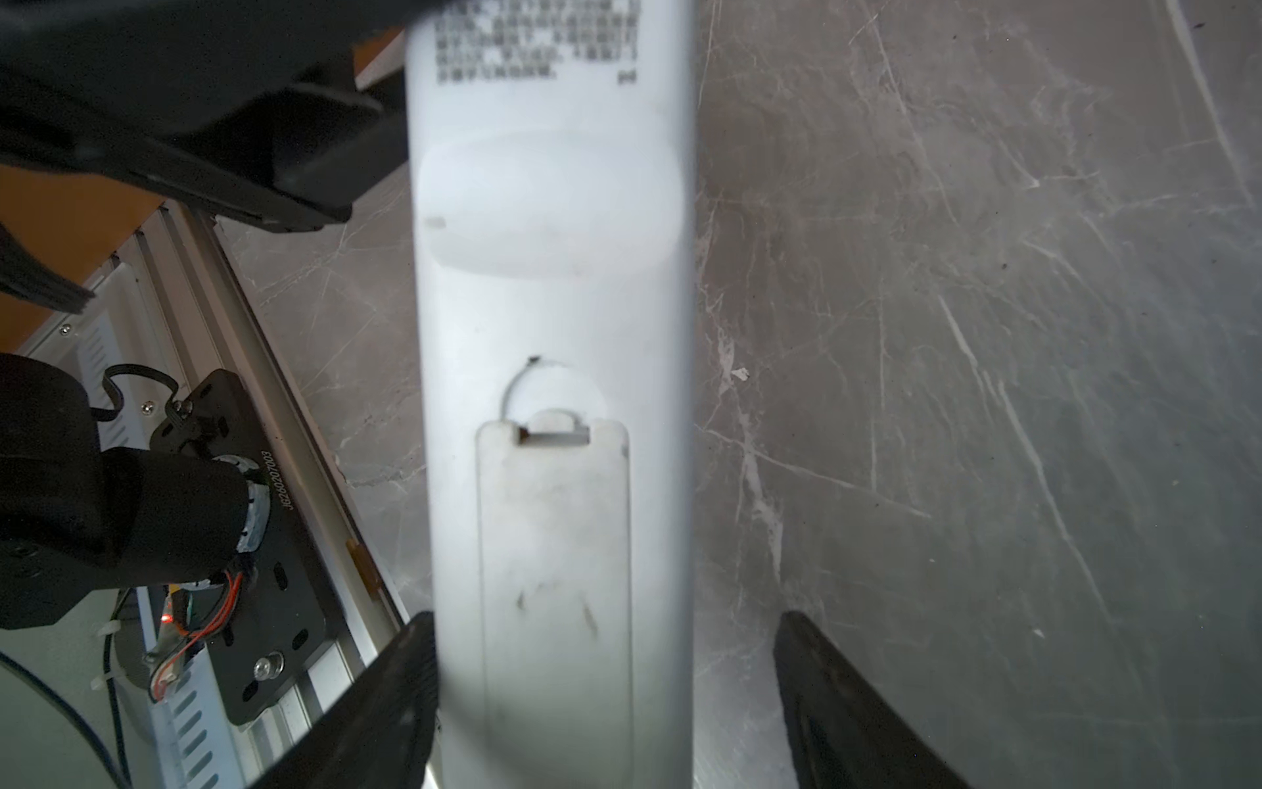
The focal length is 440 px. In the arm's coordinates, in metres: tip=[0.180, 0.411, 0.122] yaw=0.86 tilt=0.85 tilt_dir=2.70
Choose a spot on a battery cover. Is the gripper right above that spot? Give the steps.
Battery cover: at (553, 579)
Spot straight below the gripper: (611, 634)
Gap right in the image: about -0.001 m
Gap up in the image: about 0.012 m
Image right, in the arm's axes = (cos(yaw), sin(yaw)) = (cos(0.86), sin(0.86)) = (0.652, 0.758)
Image up, in the arm's axes = (-sin(yaw), cos(yaw)) = (-0.758, 0.652)
Move = gap right * image right + gap up * image up = -0.001 * (0.652, 0.758) + 0.012 * (-0.758, 0.652) = (-0.010, 0.007) m
Goal = tip + move = (0.180, 0.411) + (-0.010, 0.007) = (0.170, 0.418) m
Distance to move = sqrt((-0.010)^2 + 0.007^2) = 0.012 m
Lined up (within 0.02 m)? 0.012 < 0.02, so yes
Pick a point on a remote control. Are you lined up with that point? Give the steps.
Remote control: at (553, 273)
Spot straight below the gripper: (611, 634)
Gap right in the image: about 0.004 m
Gap up in the image: about 0.055 m
Image right, in the arm's axes = (cos(yaw), sin(yaw)) = (cos(0.86), sin(0.86)) = (0.652, 0.758)
Image up, in the arm's axes = (-sin(yaw), cos(yaw)) = (-0.758, 0.652)
Move = gap right * image right + gap up * image up = 0.004 * (0.652, 0.758) + 0.055 * (-0.758, 0.652) = (-0.039, 0.039) m
Goal = tip + move = (0.180, 0.411) + (-0.039, 0.039) = (0.141, 0.450) m
Distance to move = sqrt((-0.039)^2 + 0.039^2) = 0.055 m
Lined up (within 0.02 m)? 0.055 >= 0.02, so no
